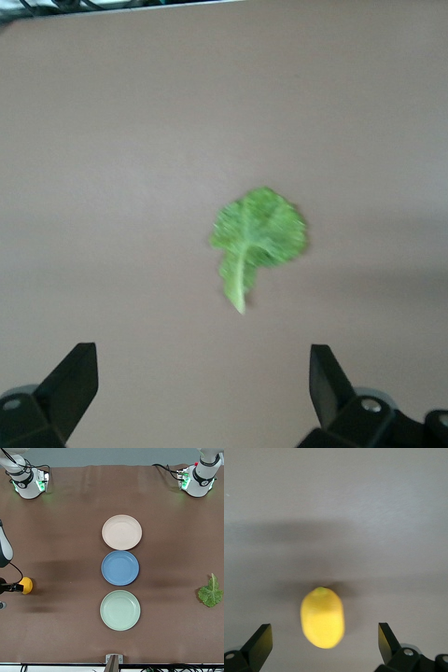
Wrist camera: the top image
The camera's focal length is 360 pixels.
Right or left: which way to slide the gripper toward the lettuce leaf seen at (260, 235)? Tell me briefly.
I'd say right.
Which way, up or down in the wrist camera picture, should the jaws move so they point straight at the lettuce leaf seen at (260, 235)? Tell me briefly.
Head up to aim at the lettuce leaf seen at (260, 235).
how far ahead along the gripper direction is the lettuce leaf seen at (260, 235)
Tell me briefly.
I'd say 33.5 centimeters.
